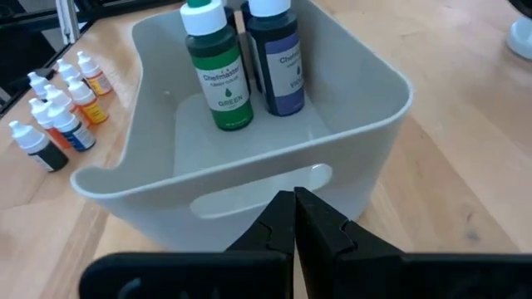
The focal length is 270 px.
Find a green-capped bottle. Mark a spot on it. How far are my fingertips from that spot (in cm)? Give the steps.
Where the fingertips would meet: pixel (293, 198), depth ≈ 10.9 cm
Green-capped bottle: pixel (211, 41), depth ≈ 17.5 cm
Forward = object depth - fingertip depth = 17.5 - 10.9 = 6.6 cm
Right of the fingertips ≈ -4.7 cm
Down from the fingertips ≈ -9.1 cm
Straight-line distance = sqrt(forward^2 + right^2 + down^2) = sqrt(6.6^2 + (-4.7)^2 + (-9.1)^2) = 12.2 cm
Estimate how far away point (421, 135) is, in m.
0.20
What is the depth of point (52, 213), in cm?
19.8
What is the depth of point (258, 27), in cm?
18.0
